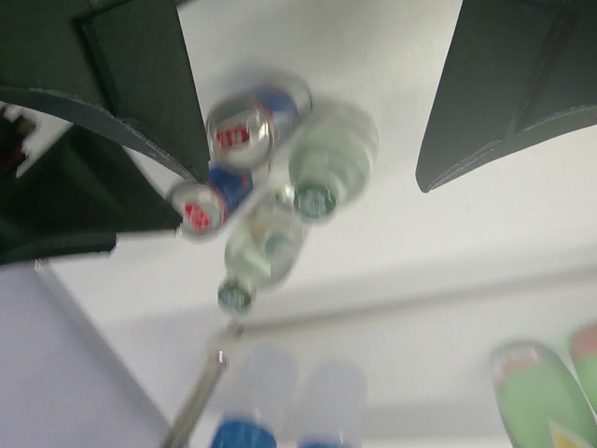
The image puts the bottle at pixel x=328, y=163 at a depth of 24.9 cm.
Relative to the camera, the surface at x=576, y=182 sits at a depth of 34.0 cm.
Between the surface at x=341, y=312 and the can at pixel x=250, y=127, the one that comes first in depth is the can at pixel x=250, y=127.
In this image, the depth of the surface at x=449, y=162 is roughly 11.9 cm.
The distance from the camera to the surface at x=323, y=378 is 41.8 cm.
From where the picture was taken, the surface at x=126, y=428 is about 72.0 cm away.
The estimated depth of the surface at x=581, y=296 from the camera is 32.4 cm.
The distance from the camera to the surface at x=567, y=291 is 32.9 cm.
